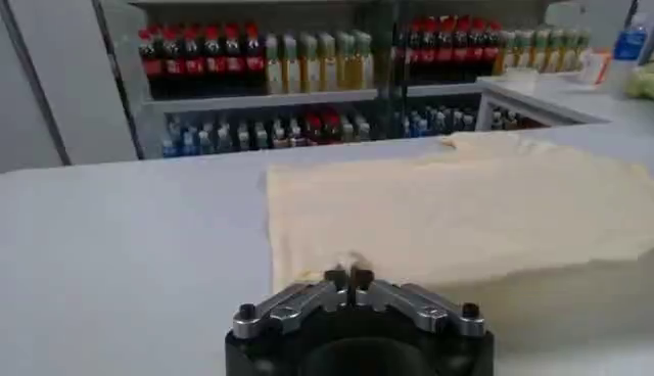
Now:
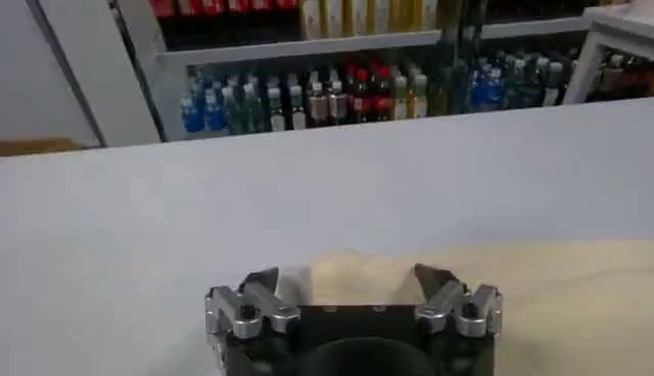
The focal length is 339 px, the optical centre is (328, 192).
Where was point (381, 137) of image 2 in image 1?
[318, 154]
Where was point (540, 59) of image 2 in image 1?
[456, 113]
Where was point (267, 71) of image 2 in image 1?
[237, 119]
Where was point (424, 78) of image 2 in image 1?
[367, 125]
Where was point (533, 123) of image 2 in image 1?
[414, 146]
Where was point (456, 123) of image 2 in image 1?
[367, 146]
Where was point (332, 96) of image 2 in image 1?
[292, 139]
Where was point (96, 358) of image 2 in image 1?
[160, 245]
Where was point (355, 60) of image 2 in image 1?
[311, 111]
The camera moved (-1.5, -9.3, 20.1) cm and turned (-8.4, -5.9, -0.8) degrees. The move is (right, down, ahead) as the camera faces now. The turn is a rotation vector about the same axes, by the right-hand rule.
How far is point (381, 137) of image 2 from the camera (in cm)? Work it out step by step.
In image 1: (318, 154)
Lens distortion: small
With the camera's turn undone = (318, 154) rotated by (8.4, 5.9, 0.8) degrees = (354, 102)
Shift in y = 102 − 137 = -35 px
Pixels from centre = 102 − 192 = -90 px
Depth = (focal length × move down − pixels from centre × move ahead) ÷ shift = (339 × (-9.3) − (-90) × 20.1) ÷ (-35) = (-3152.7 − (-1809)) ÷ (-35) = -1343.7 ÷ (-35) = 38.4 cm
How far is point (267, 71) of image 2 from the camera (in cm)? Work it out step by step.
In image 1: (237, 119)
Lens distortion: small
With the camera's turn undone = (237, 119) rotated by (8.4, 5.9, 0.8) degrees = (272, 66)
Shift in x = 272 − 267 = 5 px, too small to triangulate
Depth ≈ 125.3 cm
